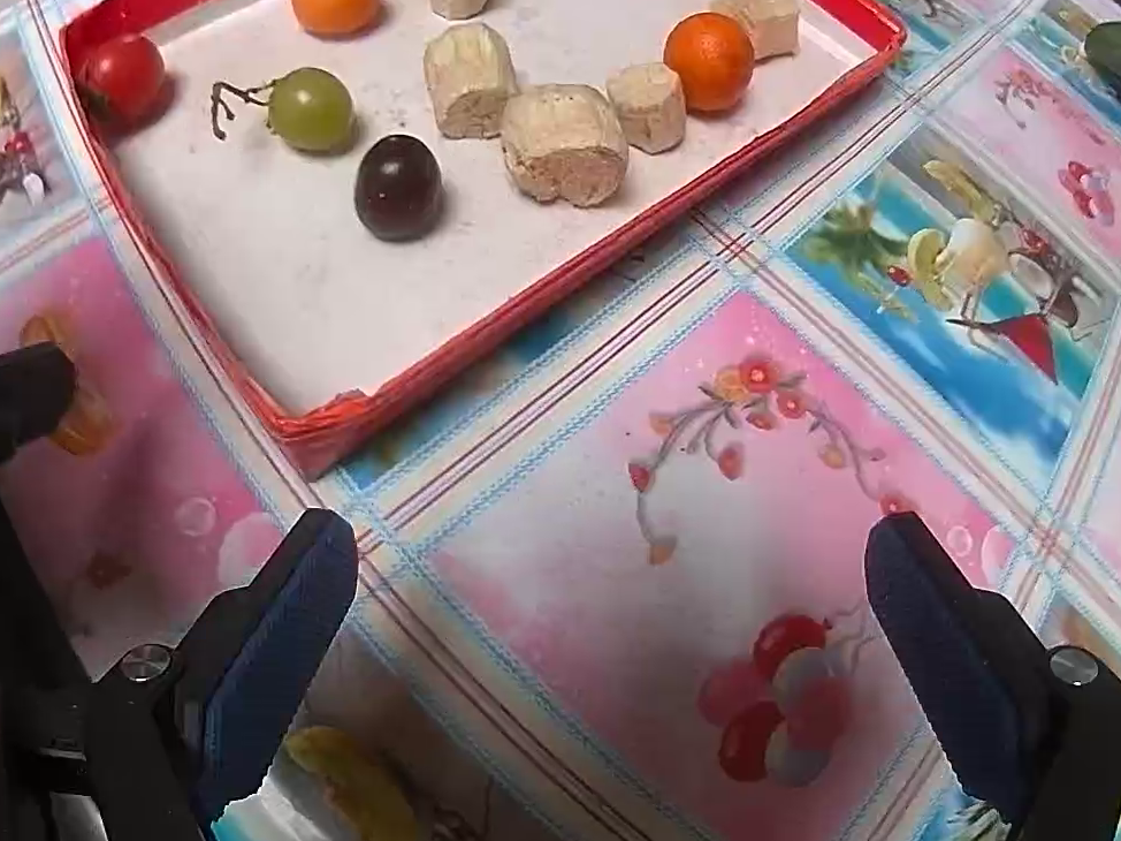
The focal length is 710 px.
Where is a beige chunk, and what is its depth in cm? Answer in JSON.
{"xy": [563, 136], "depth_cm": 19.1}
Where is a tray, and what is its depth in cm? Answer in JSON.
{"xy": [333, 328], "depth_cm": 17.6}
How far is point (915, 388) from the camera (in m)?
0.21
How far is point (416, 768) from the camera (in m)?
0.12
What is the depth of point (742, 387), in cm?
19.4
